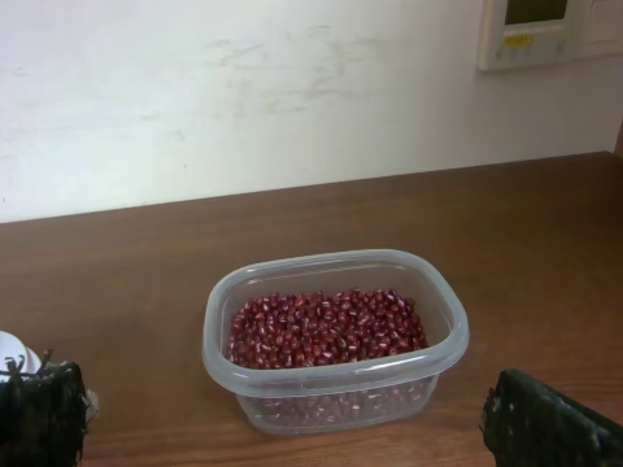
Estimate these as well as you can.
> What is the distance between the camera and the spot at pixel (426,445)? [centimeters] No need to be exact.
27 cm
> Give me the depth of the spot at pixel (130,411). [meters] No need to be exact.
0.30 m
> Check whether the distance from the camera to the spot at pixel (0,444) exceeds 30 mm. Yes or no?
yes
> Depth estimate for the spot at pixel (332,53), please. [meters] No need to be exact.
0.55 m
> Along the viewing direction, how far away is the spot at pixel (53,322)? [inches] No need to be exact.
15 in
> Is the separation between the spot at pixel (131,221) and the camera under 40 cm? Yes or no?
no
